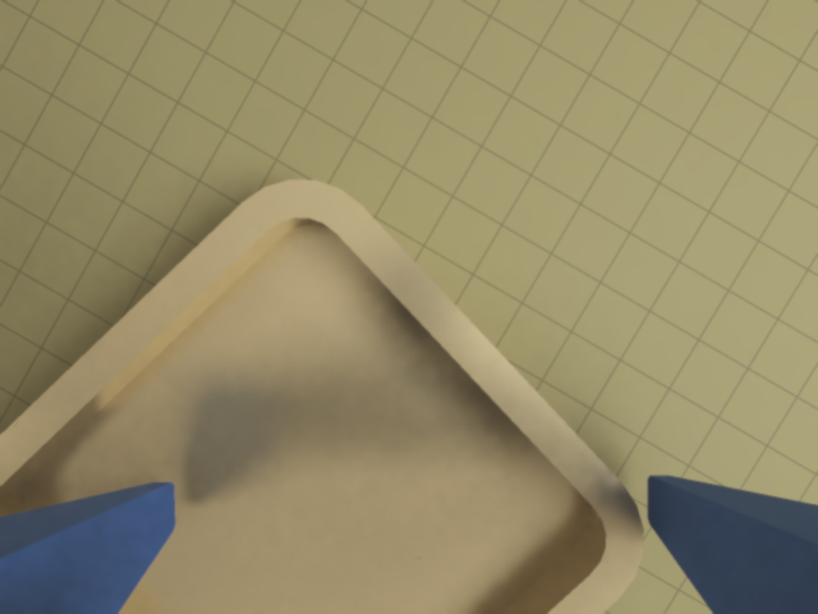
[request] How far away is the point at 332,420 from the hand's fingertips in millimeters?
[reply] Around 24 mm
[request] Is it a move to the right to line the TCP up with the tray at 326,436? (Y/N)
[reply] N
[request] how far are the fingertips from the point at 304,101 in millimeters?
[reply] Around 90 mm
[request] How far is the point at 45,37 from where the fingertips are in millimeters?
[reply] Around 131 mm
